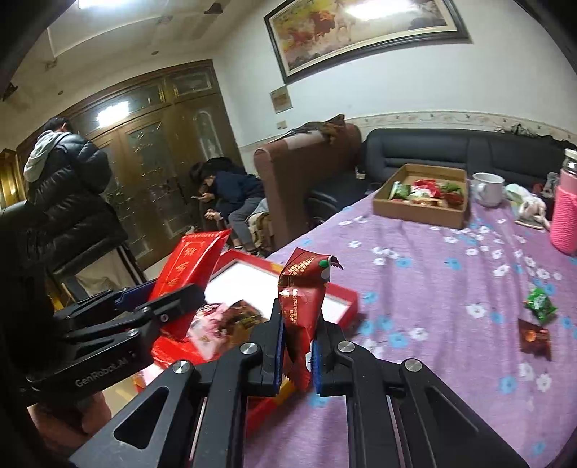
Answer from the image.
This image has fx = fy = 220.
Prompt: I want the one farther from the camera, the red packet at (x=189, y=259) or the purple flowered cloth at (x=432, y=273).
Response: Farther: the purple flowered cloth

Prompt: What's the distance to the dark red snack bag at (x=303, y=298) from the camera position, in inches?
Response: Close to 3.7 inches.

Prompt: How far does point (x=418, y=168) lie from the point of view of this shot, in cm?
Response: It's 57.1 centimeters away.

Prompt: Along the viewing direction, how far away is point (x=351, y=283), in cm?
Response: Somewhere near 29.8 centimeters.

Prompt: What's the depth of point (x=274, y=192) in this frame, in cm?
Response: Somewhere near 136.2 centimeters.

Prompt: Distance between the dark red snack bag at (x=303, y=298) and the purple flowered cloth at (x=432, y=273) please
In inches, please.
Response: Looks like 10.1 inches.

